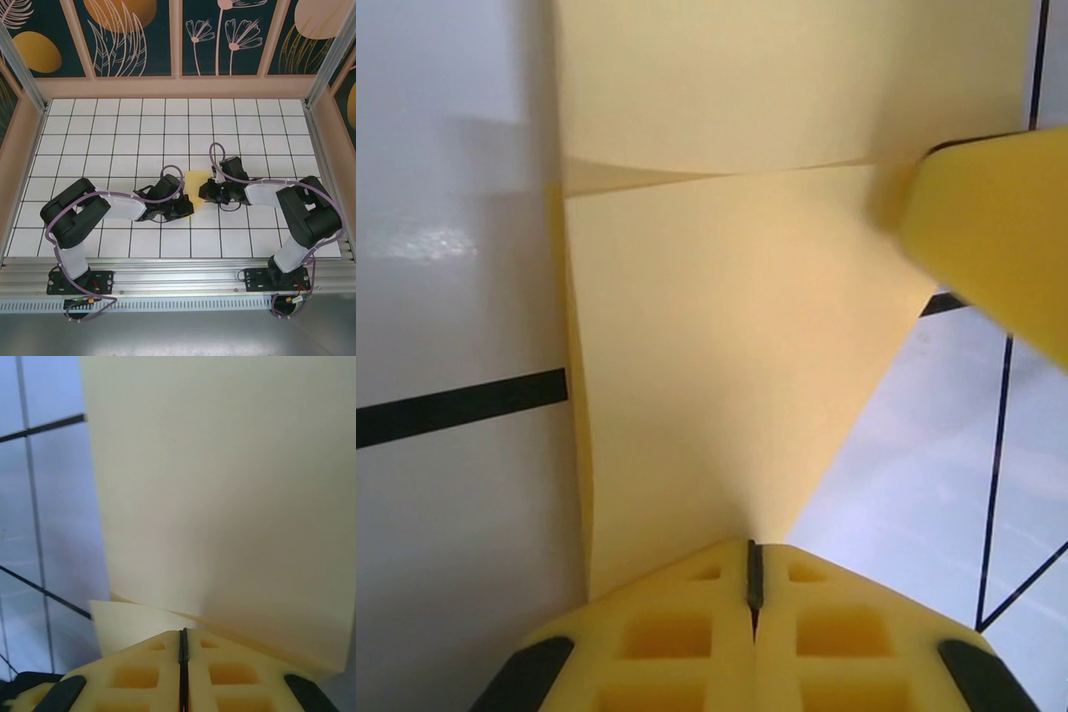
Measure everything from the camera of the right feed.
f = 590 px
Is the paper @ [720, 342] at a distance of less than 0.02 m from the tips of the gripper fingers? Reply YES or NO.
NO
